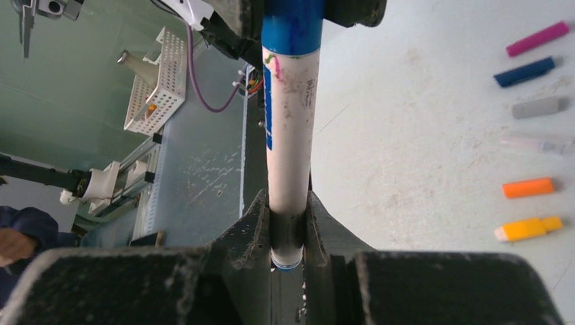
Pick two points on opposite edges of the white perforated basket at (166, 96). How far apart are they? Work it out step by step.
Actual size ≈ 32.4 cm
Opposite edges: (149, 134), (172, 33)
Size in the image = √((172 - 149)² + (134 - 33)²) = 104 px
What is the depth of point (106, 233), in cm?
95.3
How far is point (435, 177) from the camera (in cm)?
28.4
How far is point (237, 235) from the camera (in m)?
0.088
